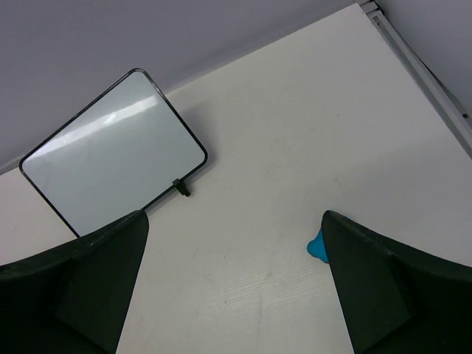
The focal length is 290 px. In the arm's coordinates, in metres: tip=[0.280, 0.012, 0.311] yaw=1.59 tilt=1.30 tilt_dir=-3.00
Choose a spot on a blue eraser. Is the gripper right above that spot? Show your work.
Blue eraser: pixel (315, 247)
Spot straight below the gripper: (315, 269)
Offset right in the image ≈ 0.006 m
Offset up in the image ≈ 0.027 m
Image right, in the arm's axes = (cos(yaw), sin(yaw)) = (cos(1.59), sin(1.59)) = (-0.019, 1.000)
Image up, in the arm's axes = (-sin(yaw), cos(yaw)) = (-1.000, -0.019)
Move = offset right · image right + offset up · image up = 0.006 · (-0.019, 1.000) + 0.027 · (-1.000, -0.019) = (-0.027, 0.005) m
Goal = tip + move = (0.280, 0.012) + (-0.027, 0.005) = (0.253, 0.017) m
Length of the move = √((-0.027)² + 0.005²) = 0.027 m
Lined up (within 0.02 m)? 0.027 ≥ 0.02, so no
